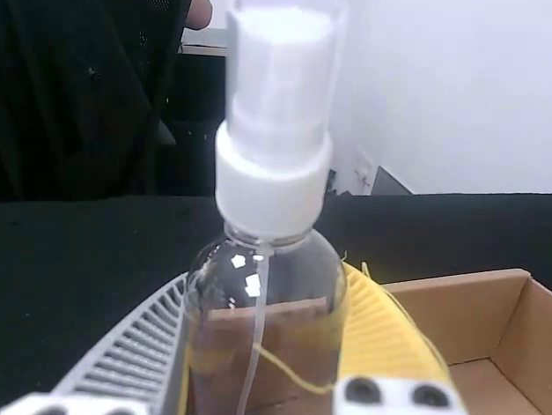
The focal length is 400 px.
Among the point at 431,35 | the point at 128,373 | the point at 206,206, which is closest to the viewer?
the point at 128,373

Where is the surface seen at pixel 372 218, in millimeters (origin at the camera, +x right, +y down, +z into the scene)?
(81, 10, 340)

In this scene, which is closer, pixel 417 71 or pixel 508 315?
pixel 508 315

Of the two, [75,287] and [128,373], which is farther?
[75,287]

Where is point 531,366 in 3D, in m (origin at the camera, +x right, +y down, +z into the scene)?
(0.108, 0.067, 0.173)

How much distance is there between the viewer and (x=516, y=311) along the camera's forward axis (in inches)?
6.97

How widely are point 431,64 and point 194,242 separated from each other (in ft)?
2.814

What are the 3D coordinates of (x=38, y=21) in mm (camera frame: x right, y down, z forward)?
(-232, -181, 382)

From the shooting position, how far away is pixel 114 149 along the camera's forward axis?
1.551ft

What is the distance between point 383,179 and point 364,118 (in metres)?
0.216

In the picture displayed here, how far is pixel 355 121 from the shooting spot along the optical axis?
4.230 feet

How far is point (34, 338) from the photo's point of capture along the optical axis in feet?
0.616

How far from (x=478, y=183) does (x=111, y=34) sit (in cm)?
72.3

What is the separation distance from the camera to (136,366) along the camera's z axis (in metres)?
0.086

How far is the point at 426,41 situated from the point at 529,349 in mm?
924

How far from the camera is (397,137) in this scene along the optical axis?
3.534 ft

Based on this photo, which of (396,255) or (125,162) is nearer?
(396,255)

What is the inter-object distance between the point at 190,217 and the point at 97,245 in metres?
0.069

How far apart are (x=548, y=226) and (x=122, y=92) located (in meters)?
0.453

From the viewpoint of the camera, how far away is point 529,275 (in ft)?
0.563

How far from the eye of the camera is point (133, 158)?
49.5cm

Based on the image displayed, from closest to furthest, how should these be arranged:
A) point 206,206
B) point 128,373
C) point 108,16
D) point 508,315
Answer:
point 128,373 < point 508,315 < point 206,206 < point 108,16

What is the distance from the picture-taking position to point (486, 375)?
18.6 centimetres
